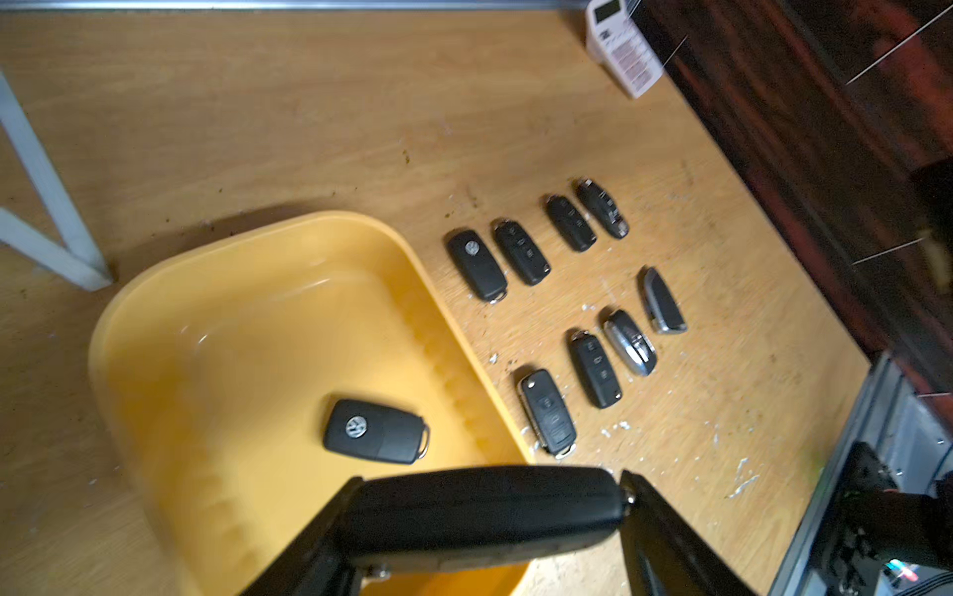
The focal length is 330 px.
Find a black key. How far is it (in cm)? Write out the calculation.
Location: (468, 251)
Endpoints: (457, 234), (499, 299)
Apparent size = √((499 - 457)² + (299 - 234)²) = 77 px
Real size ≈ 6.9 cm
Depth = focal length · real size / apparent size = 330 · 6.9 / 77 = 29.6 cm
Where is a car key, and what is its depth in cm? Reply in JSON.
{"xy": [372, 431], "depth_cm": 22.4}
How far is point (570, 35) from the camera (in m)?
0.53
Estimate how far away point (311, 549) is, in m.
0.07
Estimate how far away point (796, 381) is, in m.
0.46
